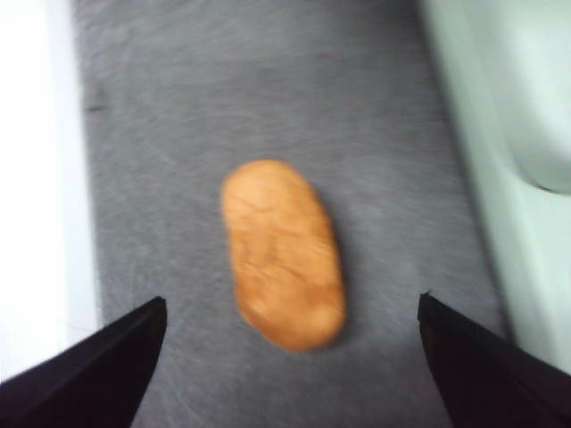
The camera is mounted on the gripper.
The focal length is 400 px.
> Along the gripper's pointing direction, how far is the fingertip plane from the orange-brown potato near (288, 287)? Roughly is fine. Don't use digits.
five centimetres
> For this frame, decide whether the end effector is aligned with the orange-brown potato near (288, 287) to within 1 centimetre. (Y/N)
N
